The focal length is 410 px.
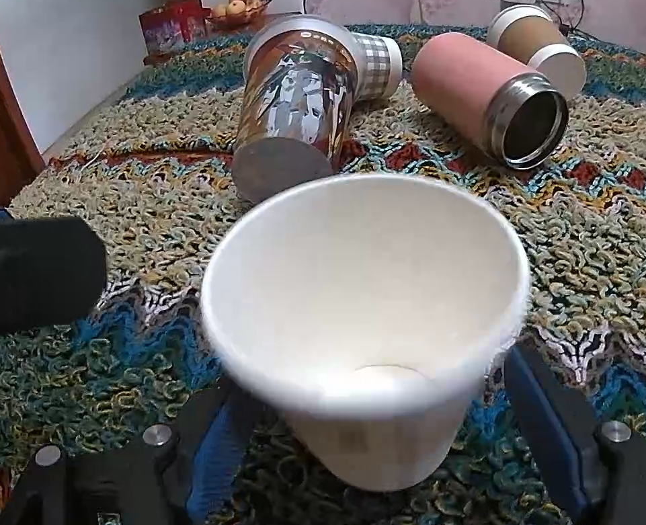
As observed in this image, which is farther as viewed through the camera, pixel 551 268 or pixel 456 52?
pixel 456 52

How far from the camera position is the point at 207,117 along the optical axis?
0.34 metres

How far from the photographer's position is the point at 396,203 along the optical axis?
11.2cm

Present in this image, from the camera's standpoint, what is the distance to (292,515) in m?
0.13

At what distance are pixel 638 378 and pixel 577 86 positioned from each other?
248 mm

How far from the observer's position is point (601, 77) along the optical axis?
0.32 metres

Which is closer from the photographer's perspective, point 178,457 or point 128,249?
point 178,457

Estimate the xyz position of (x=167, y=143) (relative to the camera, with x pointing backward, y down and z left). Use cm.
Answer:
(-32.3, -9.7, 13.4)

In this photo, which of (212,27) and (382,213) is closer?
(382,213)

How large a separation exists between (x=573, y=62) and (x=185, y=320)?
32.1cm

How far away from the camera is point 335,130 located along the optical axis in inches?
8.34

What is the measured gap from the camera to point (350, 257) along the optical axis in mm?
121

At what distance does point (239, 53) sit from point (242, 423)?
0.49 m

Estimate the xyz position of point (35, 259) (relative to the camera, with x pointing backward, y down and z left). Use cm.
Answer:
(-6.5, 0.0, 5.5)

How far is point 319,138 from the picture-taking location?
0.20 m

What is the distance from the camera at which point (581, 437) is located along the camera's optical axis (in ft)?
0.22

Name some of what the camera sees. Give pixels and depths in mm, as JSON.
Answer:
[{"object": "checked cup", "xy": [376, 65], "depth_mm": 279}, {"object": "white paper cup", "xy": [366, 304], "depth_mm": 127}]

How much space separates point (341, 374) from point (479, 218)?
70 mm
